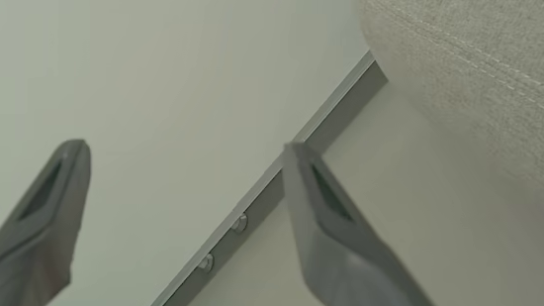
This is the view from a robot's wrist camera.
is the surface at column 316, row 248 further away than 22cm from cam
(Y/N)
N
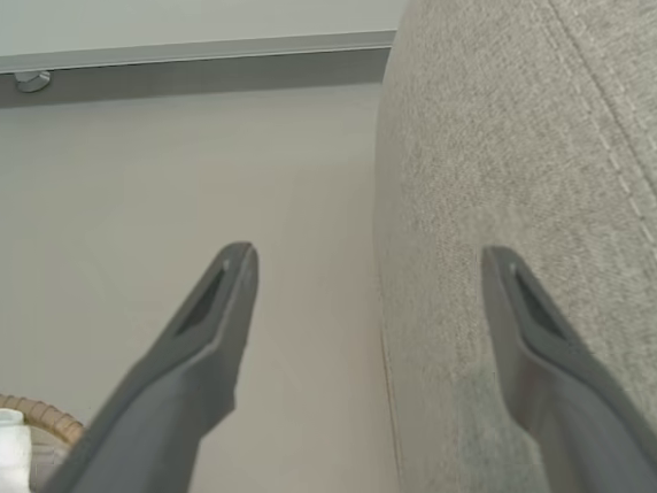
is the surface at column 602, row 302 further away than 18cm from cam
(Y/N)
N
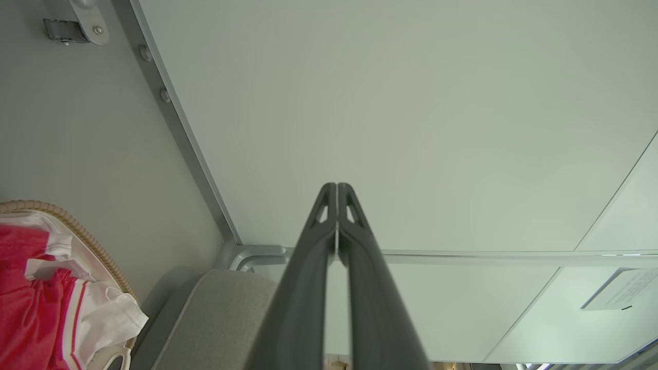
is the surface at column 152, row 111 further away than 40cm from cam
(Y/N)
Y
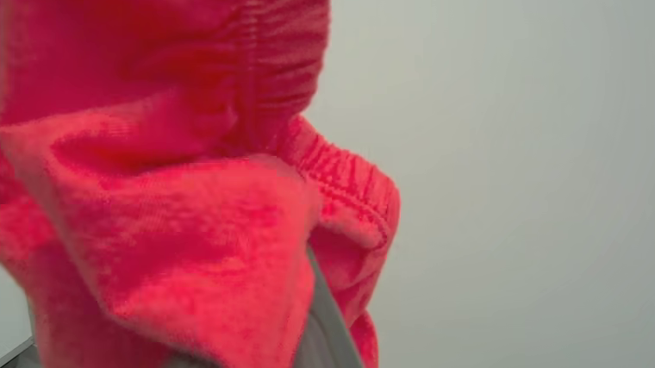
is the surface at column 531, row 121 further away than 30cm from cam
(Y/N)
Y
